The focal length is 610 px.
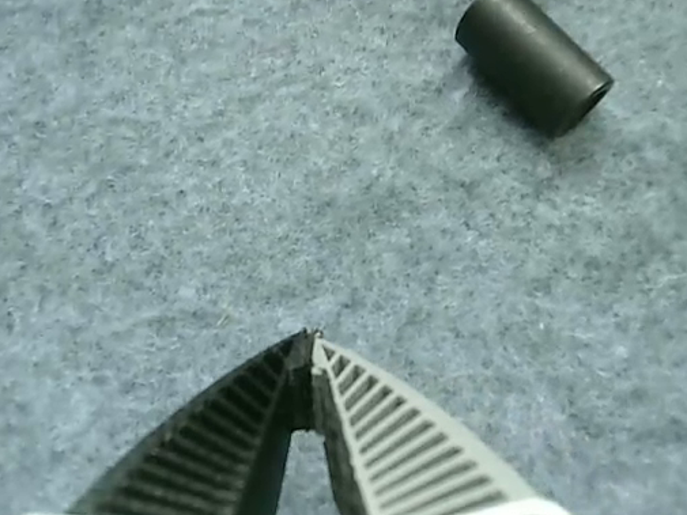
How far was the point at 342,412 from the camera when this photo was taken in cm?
10.4

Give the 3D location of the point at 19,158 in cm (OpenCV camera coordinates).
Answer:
(-8.8, -2.7, 16.8)

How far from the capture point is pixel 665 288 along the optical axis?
0.14m

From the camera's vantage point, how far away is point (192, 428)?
0.322ft

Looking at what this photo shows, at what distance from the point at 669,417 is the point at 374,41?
0.11 metres

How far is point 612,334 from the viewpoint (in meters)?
0.14

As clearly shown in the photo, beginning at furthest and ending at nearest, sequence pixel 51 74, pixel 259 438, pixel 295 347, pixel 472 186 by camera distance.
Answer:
pixel 51 74 → pixel 472 186 → pixel 295 347 → pixel 259 438

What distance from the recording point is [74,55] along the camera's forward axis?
0.561 feet

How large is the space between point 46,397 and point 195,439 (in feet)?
0.26

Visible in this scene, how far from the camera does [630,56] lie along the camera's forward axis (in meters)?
0.14

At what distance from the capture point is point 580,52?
0.13 meters

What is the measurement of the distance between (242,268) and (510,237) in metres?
0.07

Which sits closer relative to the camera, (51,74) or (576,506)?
(576,506)

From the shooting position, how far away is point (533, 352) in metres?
0.14

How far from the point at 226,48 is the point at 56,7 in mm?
54

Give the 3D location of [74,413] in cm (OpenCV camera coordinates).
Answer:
(-6.7, 3.9, 15.4)

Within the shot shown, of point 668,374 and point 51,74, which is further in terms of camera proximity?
point 51,74

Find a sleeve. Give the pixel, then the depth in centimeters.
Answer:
[535, 37], 13.4 centimeters
